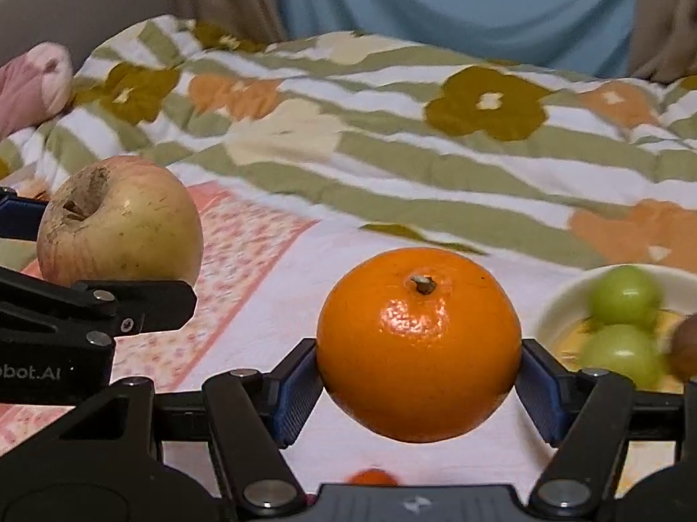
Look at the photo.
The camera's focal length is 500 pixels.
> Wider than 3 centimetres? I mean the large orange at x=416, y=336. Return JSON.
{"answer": true}
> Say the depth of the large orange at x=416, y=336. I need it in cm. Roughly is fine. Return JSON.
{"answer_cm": 12}
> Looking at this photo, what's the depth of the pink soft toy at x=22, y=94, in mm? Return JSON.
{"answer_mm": 796}
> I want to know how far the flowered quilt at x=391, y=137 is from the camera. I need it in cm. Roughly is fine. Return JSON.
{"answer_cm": 94}
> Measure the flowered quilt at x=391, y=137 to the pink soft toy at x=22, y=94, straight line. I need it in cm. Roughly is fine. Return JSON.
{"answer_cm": 81}
